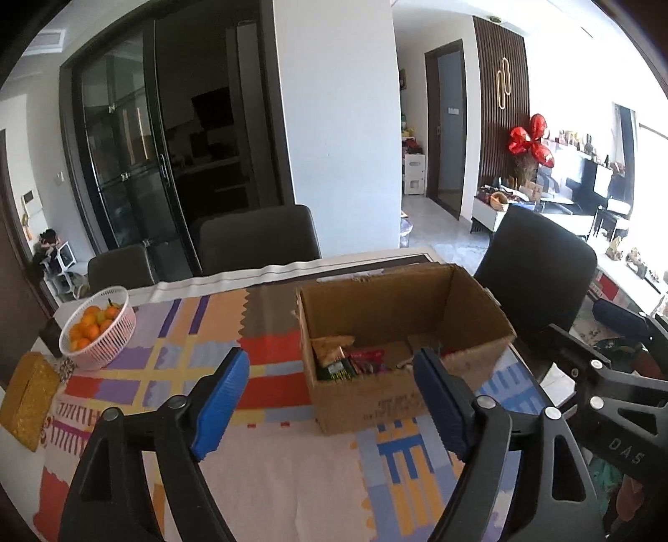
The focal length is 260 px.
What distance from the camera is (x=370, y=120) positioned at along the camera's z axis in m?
1.10

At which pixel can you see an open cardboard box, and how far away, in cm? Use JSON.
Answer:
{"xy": [376, 400], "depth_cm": 24.7}

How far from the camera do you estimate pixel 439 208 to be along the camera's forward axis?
2948 millimetres

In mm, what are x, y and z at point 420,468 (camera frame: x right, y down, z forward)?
(113, 235, 249)

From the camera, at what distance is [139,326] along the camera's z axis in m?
0.50

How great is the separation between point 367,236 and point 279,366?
1210mm

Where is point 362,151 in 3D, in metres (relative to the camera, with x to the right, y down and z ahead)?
(0.163, -0.686, 1.204)

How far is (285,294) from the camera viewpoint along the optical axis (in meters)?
0.57

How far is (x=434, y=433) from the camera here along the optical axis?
286 mm

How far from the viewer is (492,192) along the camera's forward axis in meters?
1.92

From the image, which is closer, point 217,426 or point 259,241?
point 217,426

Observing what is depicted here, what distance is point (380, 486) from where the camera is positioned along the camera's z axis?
23.8 centimetres

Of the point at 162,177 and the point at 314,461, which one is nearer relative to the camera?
the point at 314,461

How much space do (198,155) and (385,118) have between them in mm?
2874

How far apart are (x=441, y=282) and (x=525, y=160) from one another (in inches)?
99.99

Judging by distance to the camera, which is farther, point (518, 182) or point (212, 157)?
point (212, 157)

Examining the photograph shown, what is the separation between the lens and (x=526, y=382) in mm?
312

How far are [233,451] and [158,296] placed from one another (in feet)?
1.67

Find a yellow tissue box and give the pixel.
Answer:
(27,396)
